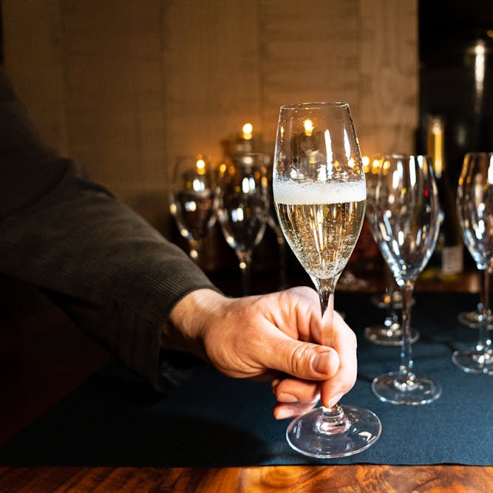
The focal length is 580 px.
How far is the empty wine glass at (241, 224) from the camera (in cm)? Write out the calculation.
Edges: (243, 152), (243, 295)
Real size ≈ 29.0 cm
Size in the image = 295 - 152 = 143 px
Distance = focal length × real size / size in the image = 580 × 29.0 / 143 = 117.6 cm
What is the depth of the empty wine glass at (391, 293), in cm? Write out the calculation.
Edges: (383, 155), (381, 345)
Real size ≈ 35.7 cm
Size in the image = √((383 - 381)² + (345 - 155)²) = 190 px
Distance = focal length × real size / size in the image = 580 × 35.7 / 190 = 109.0 cm
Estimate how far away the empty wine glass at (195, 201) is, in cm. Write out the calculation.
Edges: (195, 155), (195, 262)
Real size ≈ 23.3 cm
Size in the image = 262 - 155 = 107 px
Distance = focal length × real size / size in the image = 580 × 23.3 / 107 = 126.3 cm
